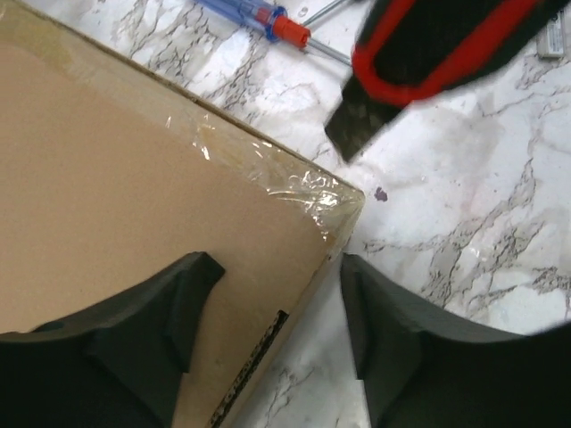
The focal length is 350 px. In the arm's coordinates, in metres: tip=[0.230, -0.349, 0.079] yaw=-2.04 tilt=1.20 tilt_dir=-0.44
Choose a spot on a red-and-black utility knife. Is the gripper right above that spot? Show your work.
Red-and-black utility knife: pixel (419, 48)
Going straight down, the gripper lands at: (272, 262)
Gap right in the picture: about 0.044 m
Gap up in the picture: about 0.033 m
Picture right, in the arm's axes = (cos(yaw), sin(yaw)) = (cos(-2.04), sin(-2.04)) = (-0.452, -0.892)
Picture up, in the arm's axes = (-sin(yaw), cos(yaw)) = (0.892, -0.452)
Move = gap right * picture right + gap up * picture up = 0.044 * (-0.452, -0.892) + 0.033 * (0.892, -0.452) = (0.010, -0.054) m
Goal = tip + move = (0.230, -0.349) + (0.010, -0.054) = (0.240, -0.403) m
Length of the move = sqrt(0.010^2 + (-0.054)^2) = 0.055 m
Lined up (within 0.02 m)? 0.055 >= 0.02, so no
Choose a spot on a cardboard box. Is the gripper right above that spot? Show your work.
Cardboard box: pixel (128, 176)
Going straight down, the gripper lands at: (272, 262)
Gap right in the picture: about -0.070 m
Gap up in the picture: about 0.043 m
Picture right, in the arm's axes = (cos(yaw), sin(yaw)) = (cos(-2.04), sin(-2.04)) = (-0.452, -0.892)
Picture up, in the arm's axes = (-sin(yaw), cos(yaw)) = (0.892, -0.452)
Move = gap right * picture right + gap up * picture up = -0.070 * (-0.452, -0.892) + 0.043 * (0.892, -0.452) = (0.070, 0.043) m
Goal = tip + move = (0.230, -0.349) + (0.070, 0.043) = (0.300, -0.306) m
Length of the move = sqrt(0.070^2 + 0.043^2) = 0.082 m
Lined up (within 0.02 m)? 0.082 >= 0.02, so no
